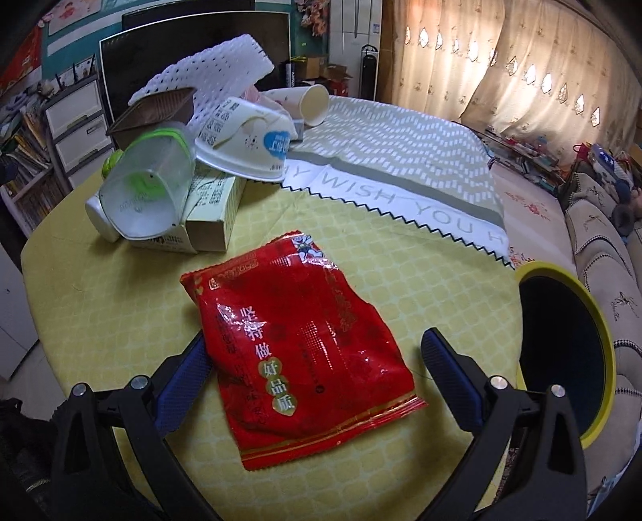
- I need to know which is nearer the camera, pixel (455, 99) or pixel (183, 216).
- pixel (183, 216)
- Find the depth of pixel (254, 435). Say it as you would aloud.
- three inches
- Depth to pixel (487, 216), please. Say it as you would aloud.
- eight inches
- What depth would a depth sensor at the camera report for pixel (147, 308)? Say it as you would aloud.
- five inches
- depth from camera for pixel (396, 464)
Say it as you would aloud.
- three inches
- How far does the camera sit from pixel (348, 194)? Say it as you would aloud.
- eight inches
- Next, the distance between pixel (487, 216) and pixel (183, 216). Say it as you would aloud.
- ten inches
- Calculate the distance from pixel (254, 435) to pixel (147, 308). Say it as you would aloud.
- four inches
